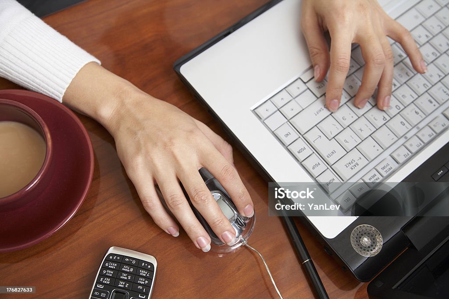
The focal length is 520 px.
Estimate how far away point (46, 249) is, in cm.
48.0
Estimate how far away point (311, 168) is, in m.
0.492
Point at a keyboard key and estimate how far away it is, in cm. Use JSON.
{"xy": [324, 145], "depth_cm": 50.1}
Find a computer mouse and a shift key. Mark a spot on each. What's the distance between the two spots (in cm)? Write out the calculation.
Computer mouse: pixel (228, 211), depth ≈ 48.4 cm
Shift key: pixel (311, 115), depth ≈ 51.1 cm
Gap across the image ≈ 12.3 cm
Depth gap = 51.1 − 48.4 = 2.7 cm
Distance = √(gap across the image² + depth gap²) = √(12.3² + 2.7²) = 12.6 cm
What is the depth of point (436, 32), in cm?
55.9
